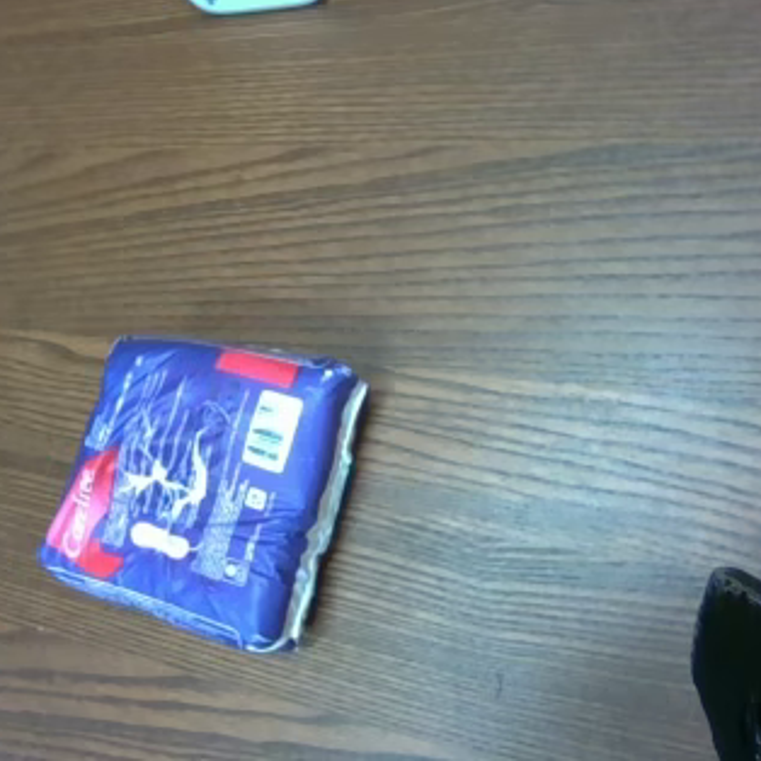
the purple pack at 190,529 measured width:
12 cm
the purple pack at 190,529 camera depth:
34 cm
